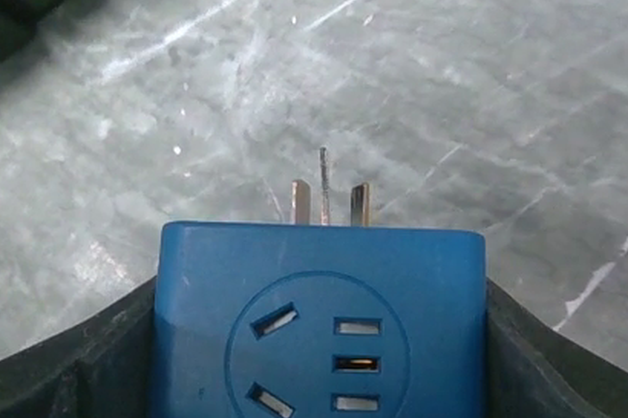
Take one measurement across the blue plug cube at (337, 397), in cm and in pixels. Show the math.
True size ≈ 5.6 cm
Edges: (150, 397), (484, 397)
Apparent size = 484 - 150 = 334 px
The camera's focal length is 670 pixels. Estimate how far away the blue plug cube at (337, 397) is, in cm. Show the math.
Depth = focal length × true size / apparent size = 670 × 5.6 / 334 = 11.2 cm
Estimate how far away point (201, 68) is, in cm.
26.6
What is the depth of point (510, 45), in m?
0.24
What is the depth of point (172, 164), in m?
0.26
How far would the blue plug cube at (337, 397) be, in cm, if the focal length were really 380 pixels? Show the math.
Depth = focal length × true size / apparent size = 380 × 5.6 / 334 = 6.4 cm
